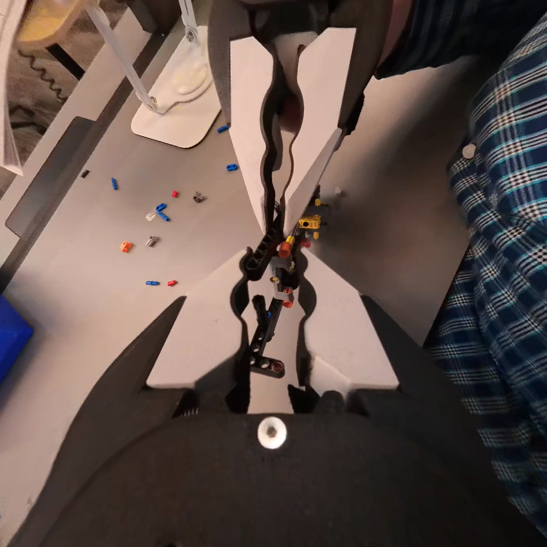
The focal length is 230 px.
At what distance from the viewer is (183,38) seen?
0.41 meters

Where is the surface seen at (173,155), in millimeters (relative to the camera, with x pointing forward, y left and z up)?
(350, 153, 181)

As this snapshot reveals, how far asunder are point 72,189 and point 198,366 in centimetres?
50.5

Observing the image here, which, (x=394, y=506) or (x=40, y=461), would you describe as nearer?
(x=394, y=506)

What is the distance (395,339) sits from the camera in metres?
0.07

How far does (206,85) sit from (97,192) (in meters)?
0.25

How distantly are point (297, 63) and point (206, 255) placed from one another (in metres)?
0.21

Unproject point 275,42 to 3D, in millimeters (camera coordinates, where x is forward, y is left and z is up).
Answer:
(127, -1, 128)

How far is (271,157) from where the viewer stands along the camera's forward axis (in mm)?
135

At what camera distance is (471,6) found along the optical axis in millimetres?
168

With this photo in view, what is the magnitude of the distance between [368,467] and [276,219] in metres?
0.12

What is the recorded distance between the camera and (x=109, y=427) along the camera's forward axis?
0.05m

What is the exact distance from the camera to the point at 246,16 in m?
0.12

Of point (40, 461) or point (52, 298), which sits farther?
point (52, 298)

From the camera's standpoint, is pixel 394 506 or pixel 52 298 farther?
pixel 52 298

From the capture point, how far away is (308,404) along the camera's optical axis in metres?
0.21

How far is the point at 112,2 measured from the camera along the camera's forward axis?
206.2 centimetres
